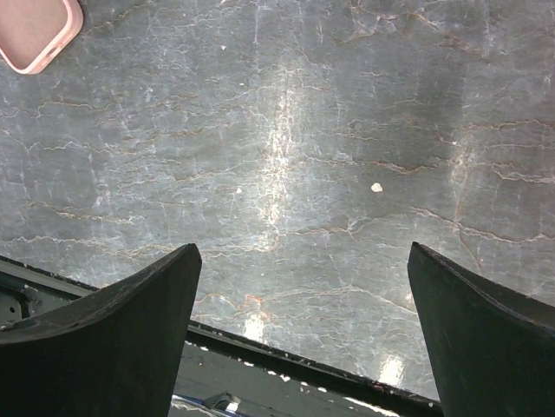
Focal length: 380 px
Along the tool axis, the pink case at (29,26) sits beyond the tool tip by 20 centimeters.
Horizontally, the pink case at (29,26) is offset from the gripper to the left.
